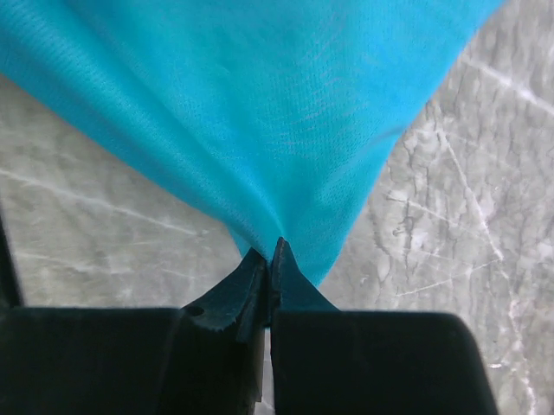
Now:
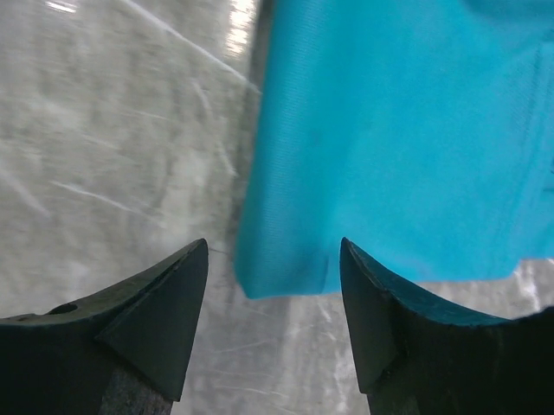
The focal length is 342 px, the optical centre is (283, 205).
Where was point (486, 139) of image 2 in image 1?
out of view
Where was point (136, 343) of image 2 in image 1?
on the gripper
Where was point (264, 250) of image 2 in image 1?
moved
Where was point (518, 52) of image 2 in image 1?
out of view
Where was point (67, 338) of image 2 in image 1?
on the gripper
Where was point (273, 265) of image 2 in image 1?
moved
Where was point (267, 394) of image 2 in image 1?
hidden
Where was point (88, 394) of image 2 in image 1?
on the gripper
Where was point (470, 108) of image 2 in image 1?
out of view
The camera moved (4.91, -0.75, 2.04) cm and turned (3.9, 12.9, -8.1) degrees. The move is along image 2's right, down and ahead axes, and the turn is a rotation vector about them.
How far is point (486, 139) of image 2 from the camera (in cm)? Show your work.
Match in image 1: out of view, so can't triangulate
Estimated depth ≈ 18.2 cm
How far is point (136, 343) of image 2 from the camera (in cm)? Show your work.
Match in image 1: it moves with the camera, so can't triangulate
Estimated depth ≈ 7.8 cm
